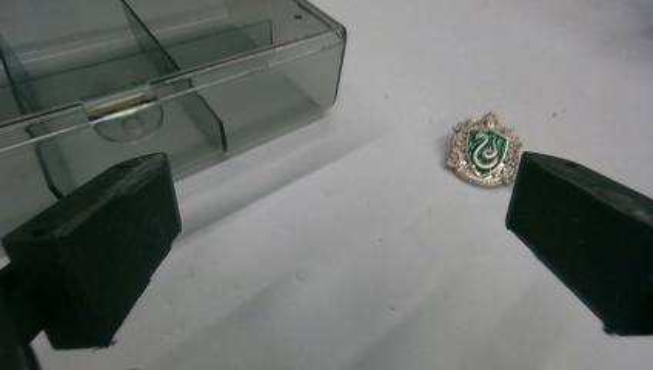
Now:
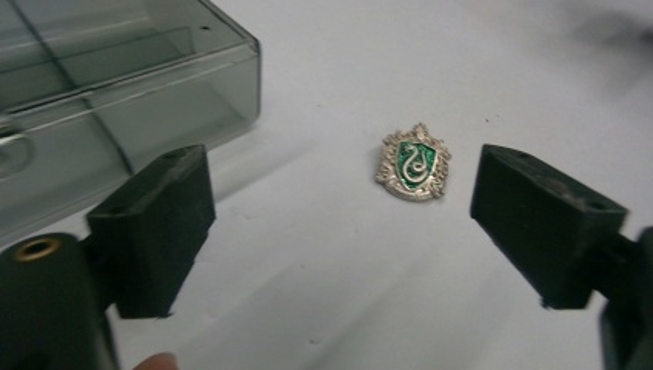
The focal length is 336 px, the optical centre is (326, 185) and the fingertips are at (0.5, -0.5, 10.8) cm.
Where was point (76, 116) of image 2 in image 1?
[168, 98]
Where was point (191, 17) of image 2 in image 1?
[276, 10]
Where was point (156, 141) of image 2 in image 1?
[238, 124]
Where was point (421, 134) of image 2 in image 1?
[491, 123]
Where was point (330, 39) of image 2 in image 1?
[396, 34]
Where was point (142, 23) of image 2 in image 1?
[220, 21]
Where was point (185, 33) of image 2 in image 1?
[266, 26]
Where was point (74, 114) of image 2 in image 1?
[166, 96]
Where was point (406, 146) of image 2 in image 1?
[476, 133]
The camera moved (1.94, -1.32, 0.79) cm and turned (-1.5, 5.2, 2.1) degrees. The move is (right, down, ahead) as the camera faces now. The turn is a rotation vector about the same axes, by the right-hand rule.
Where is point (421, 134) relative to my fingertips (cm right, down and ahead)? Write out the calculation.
Same point in image 1: (491, 123)
Lens distortion: small
Corrected for the turn = (491, 123) rotated by (1.5, -5.2, -2.1) degrees = (453, 111)
Shift in x = 453 - 421 = 32 px
Pixels from centre = 453 - 326 = 127 px
Depth = (focal length * move right - pixels from centre * move ahead) / shift = (336 * 1.94 - 127 * 0.79) / 32 = (651.84 - 100.33) / 32 = 551.51 / 32 = 17.2 cm
Right of the camera = (x - centre x) * depth / focal length = (421 - 326) * 17.2 / 336 = 4.9 cm
Down from the camera = (y - centre y) * depth / focal length = (134 - 185) * 17.2 / 336 = -2.6 cm
Offset = (right, down, depth) - fingertips = (4.9, -2.6, 17.2) - (0.5, -0.5, 10.8) = (4.4, -2.1, 6.4) cm
Between the fingers? no
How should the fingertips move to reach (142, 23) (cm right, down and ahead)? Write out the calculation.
Same point in image 1: (220, 21)
Lens distortion: small
Corrected for the turn = (220, 21) rotated by (1.5, -5.2, -2.1) degrees = (177, 9)
Shift in x = 177 - 142 = 35 px
Pixels from centre = 177 - 326 = -149 px
Depth = (focal length * move right - pixels from centre * move ahead) / shift = (336 * 1.94 - (-149) * 0.79) / 35 = (651.84 - (-117.71)) / 35 = 769.55 / 35 = 22.0 cm
Right of the camera: about -12.2 cm
Down from the camera: about -10.7 cm
Offset = (right, down, depth) - fingertips = (-12.2, -10.7, 22.0) - (0.5, -0.5, 10.8) = (-12.7, -10.2, 11.2) cm
Between the fingers? no
